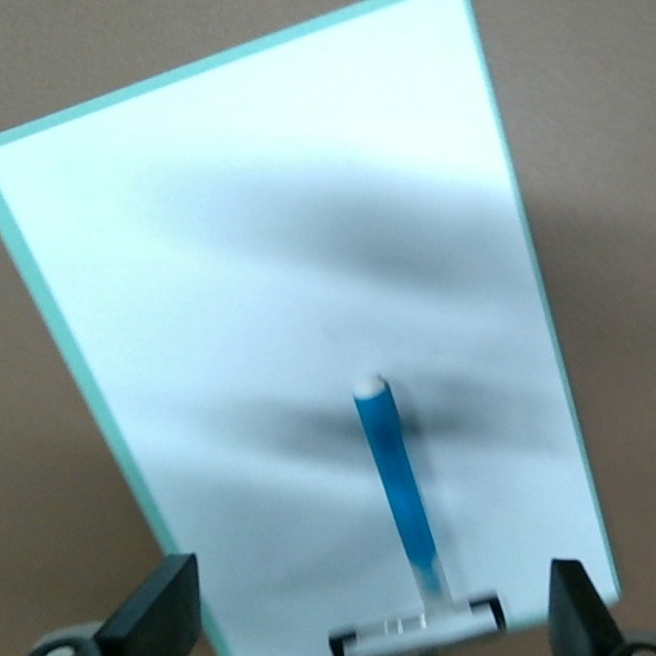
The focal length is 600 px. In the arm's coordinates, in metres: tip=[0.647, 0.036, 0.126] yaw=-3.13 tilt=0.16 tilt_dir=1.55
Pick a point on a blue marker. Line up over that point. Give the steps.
Blue marker: pixel (375, 403)
Spot straight below the gripper: (394, 413)
Error right in the picture ≈ -0.009 m
Error up in the picture ≈ 0.005 m
Picture right, in the arm's axes = (cos(yaw), sin(yaw)) = (cos(-3.13), sin(-3.13)) = (-1.000, -0.012)
Picture up, in the arm's axes = (-sin(yaw), cos(yaw)) = (0.012, -1.000)
Move = error right * picture right + error up * picture up = -0.009 * (-1.000, -0.012) + 0.005 * (0.012, -1.000) = (0.009, -0.005) m
Target = tip + move = (0.647, 0.036) + (0.009, -0.005) = (0.656, 0.031) m
Length of the move = sqrt(0.009^2 + (-0.005)^2) = 0.010 m
Lined up already (within 0.02 m)? 0.010 < 0.02, so yes
